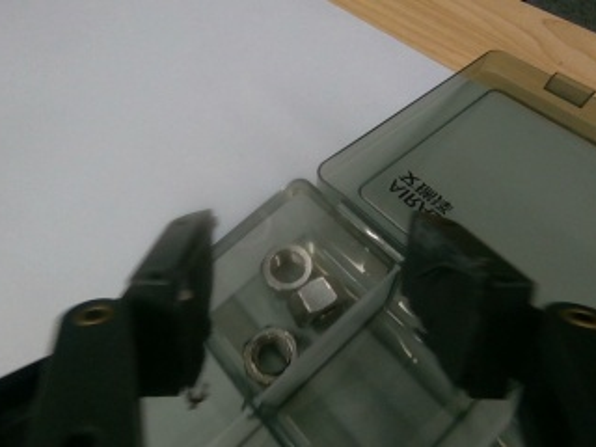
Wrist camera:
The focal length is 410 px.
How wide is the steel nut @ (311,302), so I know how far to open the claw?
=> 1.4 cm
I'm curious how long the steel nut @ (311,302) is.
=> 2.0 cm
